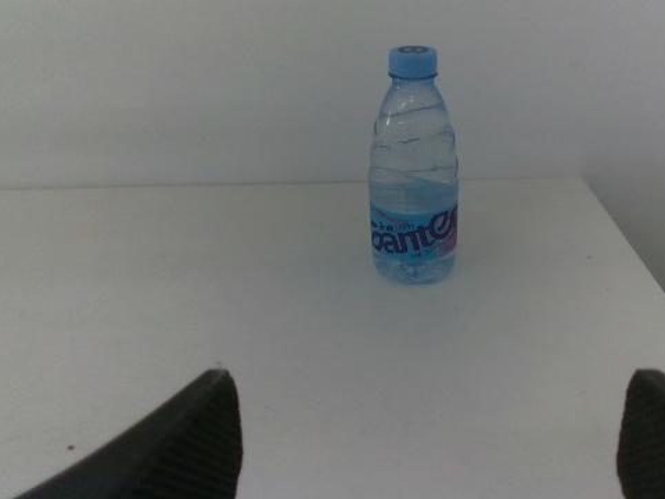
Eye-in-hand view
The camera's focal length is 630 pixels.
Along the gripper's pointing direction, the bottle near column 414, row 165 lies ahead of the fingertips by 31 cm.
